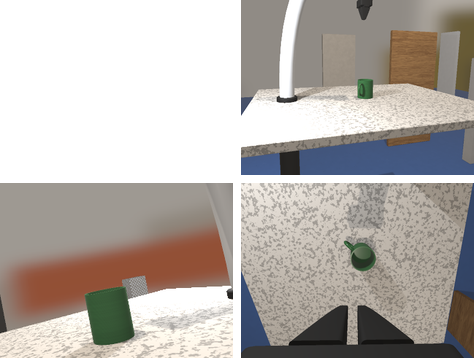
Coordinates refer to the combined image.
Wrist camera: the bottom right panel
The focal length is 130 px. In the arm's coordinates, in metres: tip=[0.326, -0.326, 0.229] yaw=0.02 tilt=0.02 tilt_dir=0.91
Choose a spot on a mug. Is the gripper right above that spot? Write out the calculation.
Mug: pixel (361, 256)
Spot straight below the gripper: (351, 250)
Error right in the picture ≈ 0.035 m
Error up in the picture ≈ -0.032 m
Picture right, in the arm's axes = (cos(yaw), sin(yaw)) = (cos(0.02), sin(0.02)) = (1.000, 0.020)
Picture up, in the arm's axes = (-sin(yaw), cos(yaw)) = (-0.020, 1.000)
Move = error right · picture right + error up · picture up = 0.035 · (1.000, 0.020) + (-0.032) · (-0.020, 1.000) = (0.036, -0.031) m
Goal = tip + move = (0.326, -0.326) + (0.036, -0.031) = (0.362, -0.357) m
Distance to move = √(0.036² + (-0.031)²) = 0.048 m
Lined up (within 0.02 m)? 0.048 ≥ 0.02, so no
